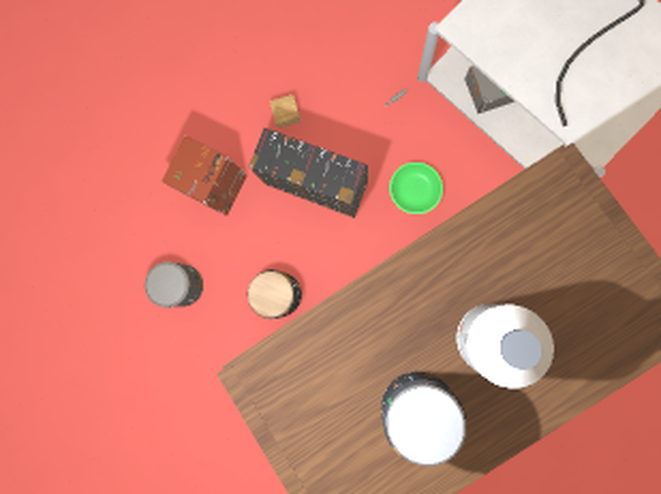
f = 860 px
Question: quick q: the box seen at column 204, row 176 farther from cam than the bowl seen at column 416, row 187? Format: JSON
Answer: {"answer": false}

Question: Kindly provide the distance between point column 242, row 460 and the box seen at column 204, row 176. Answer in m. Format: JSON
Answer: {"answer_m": 0.46}

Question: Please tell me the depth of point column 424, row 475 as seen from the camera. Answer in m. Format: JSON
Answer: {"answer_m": 0.85}

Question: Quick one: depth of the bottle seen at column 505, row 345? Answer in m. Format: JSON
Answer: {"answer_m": 0.70}

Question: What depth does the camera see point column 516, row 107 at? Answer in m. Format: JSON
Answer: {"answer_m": 1.35}

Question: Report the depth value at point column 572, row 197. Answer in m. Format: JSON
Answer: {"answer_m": 0.86}

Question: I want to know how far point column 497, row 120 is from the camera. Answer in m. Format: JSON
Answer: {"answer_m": 1.35}

